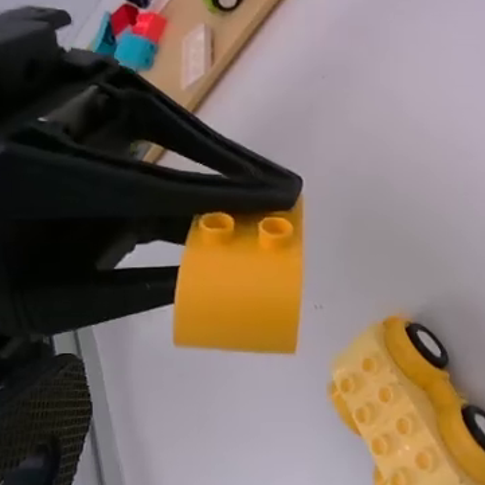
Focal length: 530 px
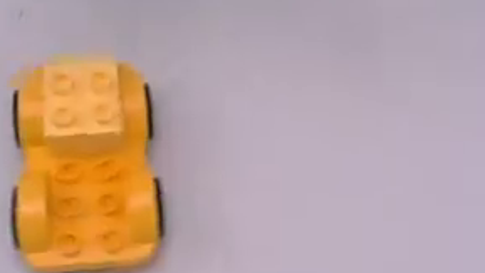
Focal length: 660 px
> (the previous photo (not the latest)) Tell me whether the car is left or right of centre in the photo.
right
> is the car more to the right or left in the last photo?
left
